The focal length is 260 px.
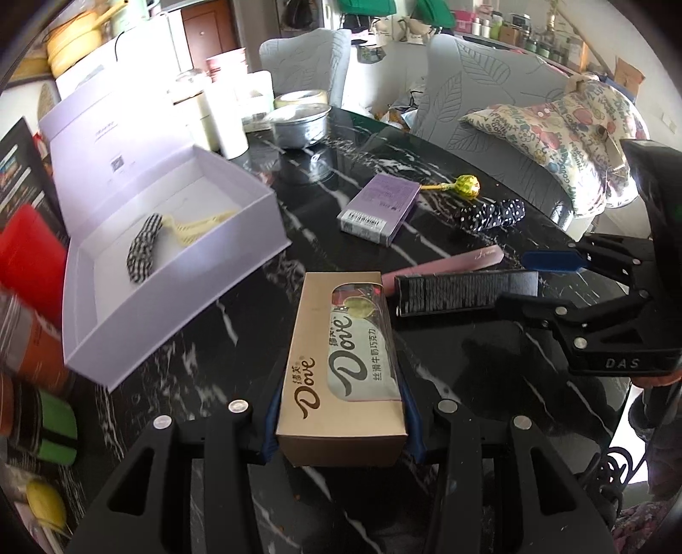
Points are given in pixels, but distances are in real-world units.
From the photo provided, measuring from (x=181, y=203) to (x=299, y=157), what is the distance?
171mm

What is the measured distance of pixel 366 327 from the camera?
11.1cm

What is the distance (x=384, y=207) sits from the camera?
227 mm

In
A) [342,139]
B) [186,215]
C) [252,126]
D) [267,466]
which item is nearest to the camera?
[267,466]

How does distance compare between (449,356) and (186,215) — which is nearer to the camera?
(449,356)

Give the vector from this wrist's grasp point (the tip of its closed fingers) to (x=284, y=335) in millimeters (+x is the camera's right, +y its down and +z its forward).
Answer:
(-38, -2, 49)

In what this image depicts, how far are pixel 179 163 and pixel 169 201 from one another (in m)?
0.055

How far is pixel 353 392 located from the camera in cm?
8.7

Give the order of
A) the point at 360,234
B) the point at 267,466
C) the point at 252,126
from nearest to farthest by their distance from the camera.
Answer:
the point at 267,466 < the point at 360,234 < the point at 252,126

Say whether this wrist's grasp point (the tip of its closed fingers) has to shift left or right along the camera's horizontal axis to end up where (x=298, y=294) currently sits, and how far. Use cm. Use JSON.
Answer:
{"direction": "left", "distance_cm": 3.1}

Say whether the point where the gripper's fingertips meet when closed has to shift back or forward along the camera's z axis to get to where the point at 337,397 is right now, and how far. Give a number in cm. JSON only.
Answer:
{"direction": "back", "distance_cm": 4.5}

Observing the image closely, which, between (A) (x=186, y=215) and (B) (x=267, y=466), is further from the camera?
(A) (x=186, y=215)

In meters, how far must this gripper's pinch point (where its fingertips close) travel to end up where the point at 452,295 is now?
0.091

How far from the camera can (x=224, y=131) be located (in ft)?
1.031

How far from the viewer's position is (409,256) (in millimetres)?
214

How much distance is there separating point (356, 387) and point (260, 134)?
18.34 inches

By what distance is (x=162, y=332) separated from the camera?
17.4 centimetres

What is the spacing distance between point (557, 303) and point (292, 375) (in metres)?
0.143

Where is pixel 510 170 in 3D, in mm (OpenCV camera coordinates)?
(317, -219, 372)

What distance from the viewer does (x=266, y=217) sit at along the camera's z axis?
7.54 inches

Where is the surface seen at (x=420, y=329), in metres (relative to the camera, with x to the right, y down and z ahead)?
(0.057, 0.028, 0.176)

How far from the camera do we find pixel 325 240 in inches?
9.03

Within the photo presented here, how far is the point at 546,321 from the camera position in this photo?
113 millimetres

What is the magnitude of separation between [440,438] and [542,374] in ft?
0.477

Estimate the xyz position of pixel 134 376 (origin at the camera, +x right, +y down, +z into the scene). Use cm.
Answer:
(-17.4, 7.4, 16.1)

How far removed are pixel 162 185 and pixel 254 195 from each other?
0.189 m

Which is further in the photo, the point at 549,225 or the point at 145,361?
the point at 549,225
